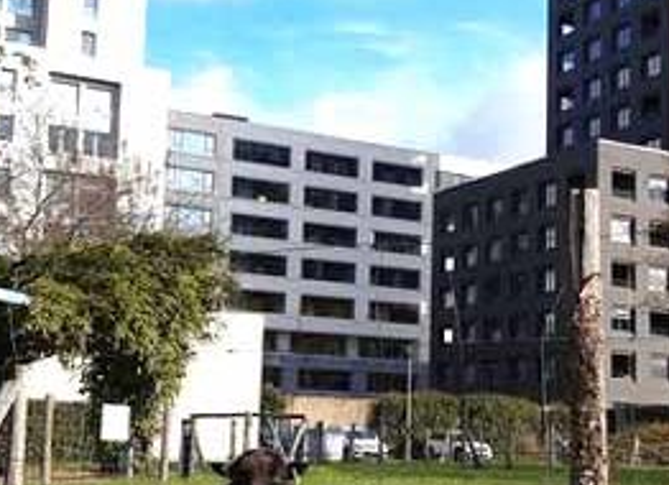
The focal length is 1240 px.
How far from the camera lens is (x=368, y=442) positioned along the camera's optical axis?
41222 mm

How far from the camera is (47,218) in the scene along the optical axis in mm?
43253

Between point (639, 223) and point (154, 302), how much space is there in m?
53.3

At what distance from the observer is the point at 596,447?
16.8ft

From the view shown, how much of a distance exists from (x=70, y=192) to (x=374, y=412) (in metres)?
16.6

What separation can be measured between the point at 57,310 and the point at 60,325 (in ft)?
1.33

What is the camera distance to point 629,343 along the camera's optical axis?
72.3m

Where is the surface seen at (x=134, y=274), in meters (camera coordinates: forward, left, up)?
(27.83, 4.40, -0.72)

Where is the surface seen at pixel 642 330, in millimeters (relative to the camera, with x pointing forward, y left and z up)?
(78209, -19734, -5646)

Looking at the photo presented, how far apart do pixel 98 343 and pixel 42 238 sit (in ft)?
47.2

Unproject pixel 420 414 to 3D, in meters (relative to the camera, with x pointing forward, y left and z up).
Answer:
(47.21, -3.29, -6.61)

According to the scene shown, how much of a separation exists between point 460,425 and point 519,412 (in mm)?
4700

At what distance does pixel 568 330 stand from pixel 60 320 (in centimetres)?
2156

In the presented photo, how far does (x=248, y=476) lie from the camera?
22.1 ft

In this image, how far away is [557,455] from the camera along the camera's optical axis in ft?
101

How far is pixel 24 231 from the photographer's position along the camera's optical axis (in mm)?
40928

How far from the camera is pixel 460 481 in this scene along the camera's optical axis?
2630 centimetres

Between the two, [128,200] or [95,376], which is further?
[128,200]

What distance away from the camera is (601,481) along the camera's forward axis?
508cm
